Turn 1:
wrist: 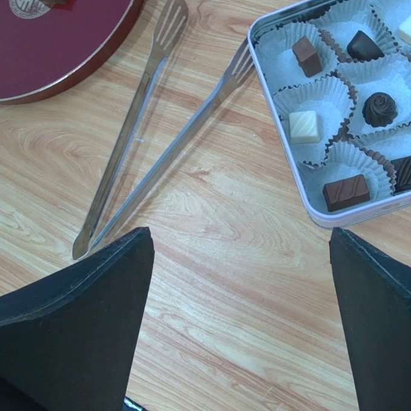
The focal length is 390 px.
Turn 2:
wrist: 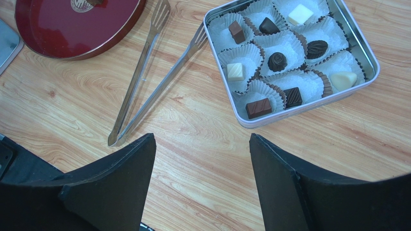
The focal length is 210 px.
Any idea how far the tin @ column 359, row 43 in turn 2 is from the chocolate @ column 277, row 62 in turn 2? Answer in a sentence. They're about 104mm apart.
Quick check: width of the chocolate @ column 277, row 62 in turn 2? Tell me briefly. 27mm wide.
